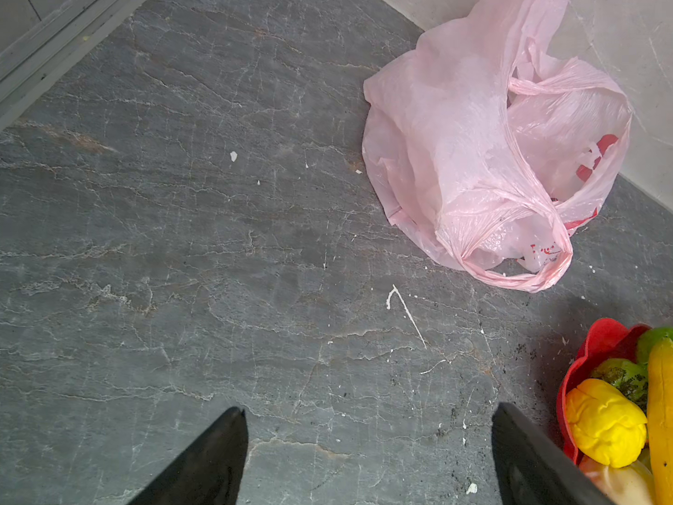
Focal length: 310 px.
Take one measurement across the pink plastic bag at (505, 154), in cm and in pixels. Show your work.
Real size ≈ 27.3 cm
Opposite edges: (438, 25), (566, 271)
Size in the image = √((566 - 438)² + (271 - 25)²) = 277 px
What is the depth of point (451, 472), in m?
0.295
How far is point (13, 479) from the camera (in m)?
0.194
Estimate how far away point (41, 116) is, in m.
0.256
